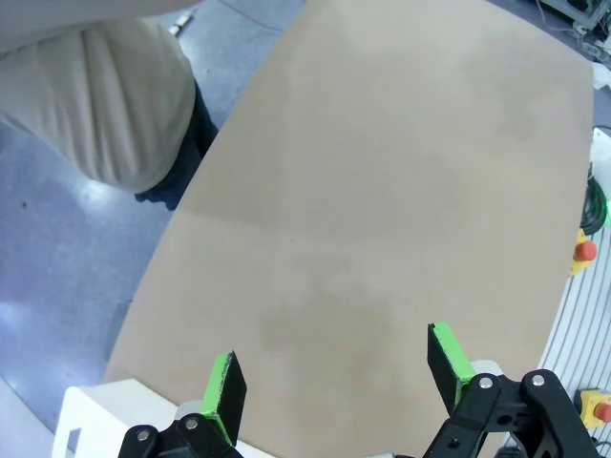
Q1. Which has the larger depth value, the spot at pixel [555, 30] or the spot at pixel [476, 111]?
A1. spot at pixel [555, 30]

Q2. Which has the larger depth value, the spot at pixel [260, 346] or the spot at pixel [32, 364]?
A2. spot at pixel [32, 364]

Q3. What distance separates the spot at pixel [329, 423] from the camera, in millimeters? Number only.
A3. 428

Q4. Please tell me the depth of the spot at pixel [158, 309] as seen from the camera. I need it in millimeters. Number only.
A4. 475

Q5. What's the z-distance of the spot at pixel [429, 276] from the camera, in millimeters? Number only.
A5. 454

Q6. Can you measure the spot at pixel [329, 423] to the spot at pixel [555, 30], in millimeters? Number only.
A6. 2361

